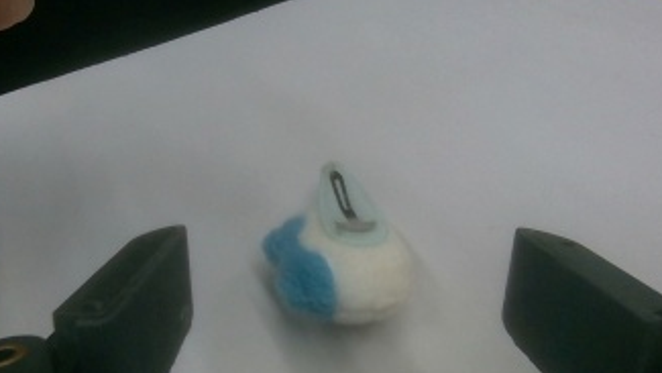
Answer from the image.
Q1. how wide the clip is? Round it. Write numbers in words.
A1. Six centimetres.

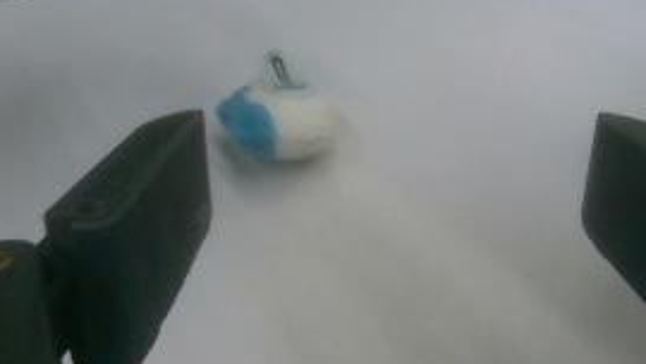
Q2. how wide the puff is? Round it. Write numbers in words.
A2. Five centimetres.

